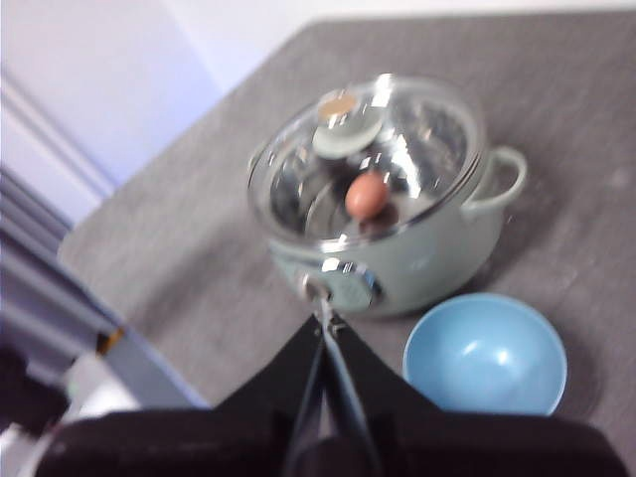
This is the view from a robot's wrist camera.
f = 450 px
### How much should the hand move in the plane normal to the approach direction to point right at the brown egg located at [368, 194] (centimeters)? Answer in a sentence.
To line the gripper up with the brown egg located at [368, 194] in its own frame, it should move 4.5 centimeters to the right and 5.6 centimeters down.

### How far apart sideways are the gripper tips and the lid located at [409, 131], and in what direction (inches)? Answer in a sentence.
The lateral shift required before the jaws line up with the lid located at [409, 131] is 3.7 inches to the right.

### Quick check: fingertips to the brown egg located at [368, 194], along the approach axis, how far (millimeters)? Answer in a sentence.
To be level with the brown egg located at [368, 194], the gripper must still advance 341 millimeters.

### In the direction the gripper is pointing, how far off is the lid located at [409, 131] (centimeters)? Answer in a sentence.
Depth-wise, along the approach, the lid located at [409, 131] lies in front of the fingers by 38.8 centimeters.

